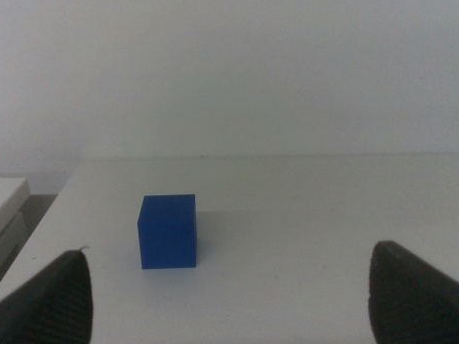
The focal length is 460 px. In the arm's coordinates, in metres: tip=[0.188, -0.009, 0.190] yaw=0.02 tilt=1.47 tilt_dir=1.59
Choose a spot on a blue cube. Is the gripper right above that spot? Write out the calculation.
Blue cube: pixel (169, 231)
Spot straight below the gripper: below the picture
Offset right in the picture: about -0.042 m
Offset up in the picture: about 0.244 m
Picture right, in the arm's axes = (cos(yaw), sin(yaw)) = (cos(0.02), sin(0.02)) = (1.000, 0.020)
Picture up, in the arm's axes = (-sin(yaw), cos(yaw)) = (-0.020, 1.000)
Move = offset right * picture right + offset up * picture up = -0.042 * (1.000, 0.020) + 0.244 * (-0.020, 1.000) = (-0.047, 0.243) m
Goal = tip + move = (0.188, -0.009) + (-0.047, 0.243) = (0.141, 0.234) m
Length of the move = sqrt((-0.047)^2 + 0.243^2) = 0.248 m
Lined up (within 0.02 m)? 0.248 >= 0.02, so no
